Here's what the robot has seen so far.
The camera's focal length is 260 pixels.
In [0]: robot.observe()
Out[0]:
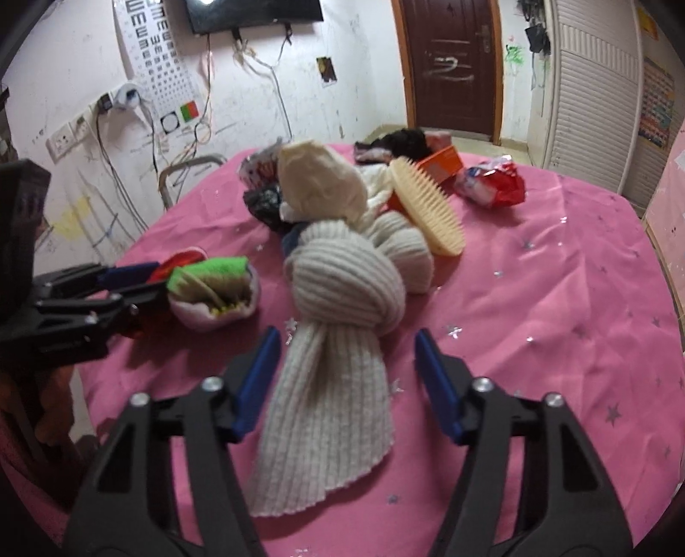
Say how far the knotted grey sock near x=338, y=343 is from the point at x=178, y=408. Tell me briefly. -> About 6.4 cm, straight-line.
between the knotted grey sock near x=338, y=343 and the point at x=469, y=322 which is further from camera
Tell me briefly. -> That's the point at x=469, y=322.
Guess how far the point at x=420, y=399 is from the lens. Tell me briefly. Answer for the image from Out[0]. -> About 10.8 cm.
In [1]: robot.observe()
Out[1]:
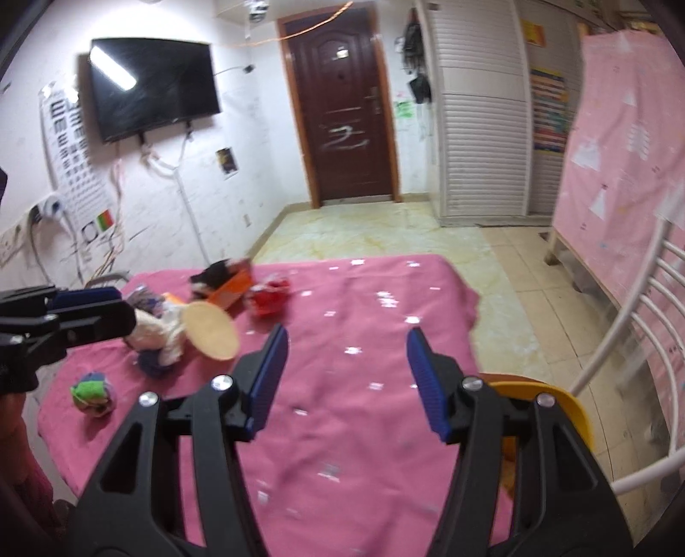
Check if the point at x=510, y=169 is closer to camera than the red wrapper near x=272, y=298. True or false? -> False.
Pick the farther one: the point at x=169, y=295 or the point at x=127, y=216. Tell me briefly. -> The point at x=127, y=216 sits farther back.
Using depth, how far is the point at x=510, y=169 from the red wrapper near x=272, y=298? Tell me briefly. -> Estimated: 202.3 cm.
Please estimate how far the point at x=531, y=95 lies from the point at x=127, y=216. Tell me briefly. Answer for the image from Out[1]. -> Roughly 256.7 cm.
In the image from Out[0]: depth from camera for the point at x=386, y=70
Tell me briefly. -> Depth: 188.4 cm.
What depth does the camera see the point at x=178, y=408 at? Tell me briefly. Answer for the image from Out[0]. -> Around 6.3 cm.
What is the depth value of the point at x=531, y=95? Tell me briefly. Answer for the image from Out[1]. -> It's 123.4 cm away.
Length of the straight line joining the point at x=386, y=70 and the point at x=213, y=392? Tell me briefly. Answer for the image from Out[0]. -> Best guess: 263.7 cm.
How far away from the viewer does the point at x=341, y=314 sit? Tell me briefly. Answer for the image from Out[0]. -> I'd say 9.9 cm.
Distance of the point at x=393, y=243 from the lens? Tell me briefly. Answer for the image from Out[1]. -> Close to 187.3 cm.
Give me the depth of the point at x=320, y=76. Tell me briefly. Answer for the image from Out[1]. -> 194.6 cm.
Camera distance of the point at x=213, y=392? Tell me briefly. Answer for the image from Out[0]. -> Maybe 6.8 cm.
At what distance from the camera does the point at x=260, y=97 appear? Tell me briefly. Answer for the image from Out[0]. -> Somewhere near 102.2 cm.
